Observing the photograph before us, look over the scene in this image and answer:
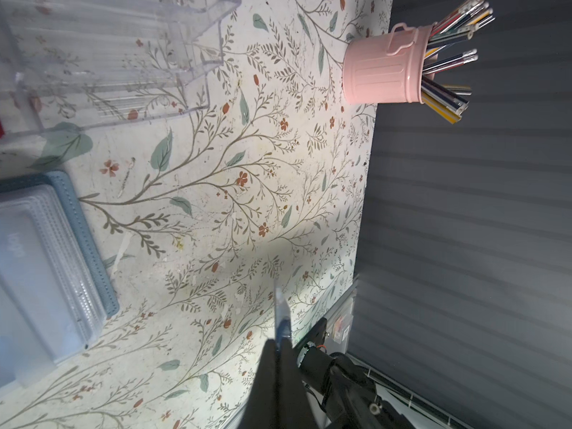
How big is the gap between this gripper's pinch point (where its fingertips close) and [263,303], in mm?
264

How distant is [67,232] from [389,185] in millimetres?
628

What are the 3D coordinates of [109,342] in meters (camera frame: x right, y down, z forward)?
(-0.140, 0.095, 0.185)

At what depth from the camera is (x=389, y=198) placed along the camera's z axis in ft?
2.059

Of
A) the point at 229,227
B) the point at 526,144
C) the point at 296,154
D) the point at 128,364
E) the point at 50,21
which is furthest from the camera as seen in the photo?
the point at 526,144

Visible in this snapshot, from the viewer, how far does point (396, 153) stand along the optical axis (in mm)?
599

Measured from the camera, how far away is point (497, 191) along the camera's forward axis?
1.656 feet

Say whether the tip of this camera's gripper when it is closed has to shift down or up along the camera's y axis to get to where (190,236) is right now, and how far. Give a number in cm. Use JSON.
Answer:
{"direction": "up", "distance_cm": 3.2}

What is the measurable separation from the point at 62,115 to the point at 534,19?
0.685m

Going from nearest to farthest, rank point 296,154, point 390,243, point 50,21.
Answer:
point 50,21 < point 296,154 < point 390,243

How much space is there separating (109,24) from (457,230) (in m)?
0.659

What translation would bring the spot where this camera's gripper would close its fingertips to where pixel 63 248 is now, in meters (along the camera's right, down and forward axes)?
(-0.120, -0.033, 0.036)

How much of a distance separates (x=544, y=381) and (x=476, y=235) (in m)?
0.310

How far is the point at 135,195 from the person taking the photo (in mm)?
178

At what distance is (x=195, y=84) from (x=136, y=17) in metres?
0.053

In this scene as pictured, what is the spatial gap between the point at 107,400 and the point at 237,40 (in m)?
0.314

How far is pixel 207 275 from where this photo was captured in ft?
0.823

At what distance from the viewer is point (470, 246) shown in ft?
1.804

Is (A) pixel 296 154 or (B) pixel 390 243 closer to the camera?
(A) pixel 296 154

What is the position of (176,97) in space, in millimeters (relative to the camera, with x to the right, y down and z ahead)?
(-87, -86, 187)

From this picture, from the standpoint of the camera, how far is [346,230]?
55.6cm

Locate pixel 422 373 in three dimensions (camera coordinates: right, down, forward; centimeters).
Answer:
(36.8, 40.4, 67.0)

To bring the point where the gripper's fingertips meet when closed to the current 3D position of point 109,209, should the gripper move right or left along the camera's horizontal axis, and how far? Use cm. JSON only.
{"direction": "left", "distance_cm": 12.1}

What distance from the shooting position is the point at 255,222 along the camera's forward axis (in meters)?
0.296

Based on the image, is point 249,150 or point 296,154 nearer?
point 249,150

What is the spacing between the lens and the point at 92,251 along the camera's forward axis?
0.156 metres

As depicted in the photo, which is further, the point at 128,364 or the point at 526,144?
the point at 526,144
